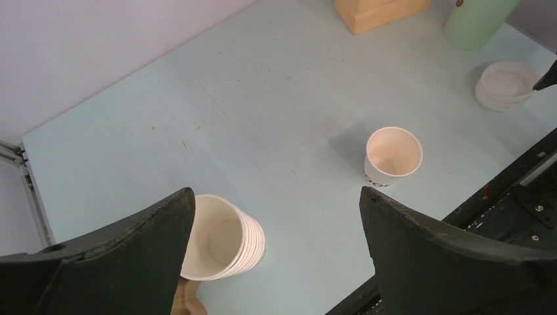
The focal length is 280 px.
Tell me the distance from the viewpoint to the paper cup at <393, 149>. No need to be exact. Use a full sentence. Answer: The paper cup at <393, 149> has a depth from the camera of 0.51 m.
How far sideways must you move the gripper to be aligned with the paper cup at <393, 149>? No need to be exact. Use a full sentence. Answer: The lateral shift required before the jaws line up with the paper cup at <393, 149> is 0.21 m to the right.
